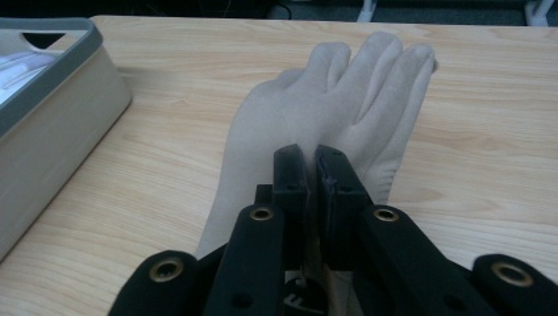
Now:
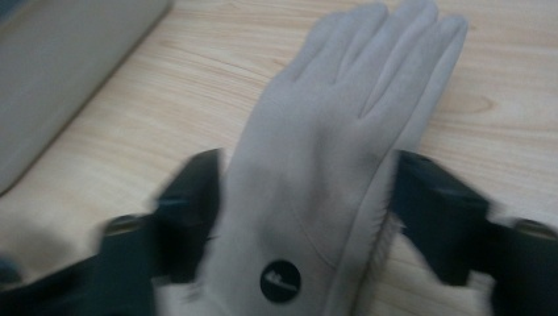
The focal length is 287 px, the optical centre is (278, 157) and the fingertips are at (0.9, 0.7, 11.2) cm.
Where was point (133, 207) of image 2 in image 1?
[110, 288]
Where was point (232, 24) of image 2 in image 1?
[184, 120]
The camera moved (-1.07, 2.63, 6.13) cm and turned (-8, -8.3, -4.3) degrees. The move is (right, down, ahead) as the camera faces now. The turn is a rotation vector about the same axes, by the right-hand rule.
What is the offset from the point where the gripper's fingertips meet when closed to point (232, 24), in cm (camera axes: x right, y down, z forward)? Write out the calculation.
Same point in image 1: (184, 120)
Lens distortion: small
With the camera's turn undone = (184, 120) rotated by (8, 8.3, 4.3) degrees = (231, 75)
Shift in y = 75 − 24 = 51 px
Pixels from centre = 75 − 157 = -82 px
Depth = (focal length × move down − pixels from centre × move ahead) / shift = (287 × 2.63 − (-82) × 6.13) / 51 = (754.81 − (-502.66)) / 51 = 1257.47 / 51 = 24.7 cm
Right of the camera = (x − centre x) × depth / focal length = (232 − 278) × 24.7 / 287 = -4.0 cm
Down from the camera = (y − centre y) × depth / focal length = (24 − 157) × 24.7 / 287 = -11.4 cm
Offset = (right, down, depth) − fingertips = (-4.0, -11.4, 24.7) − (0.9, 0.7, 11.2) = (-4.9, -12.1, 13.5) cm
Between the fingers? no
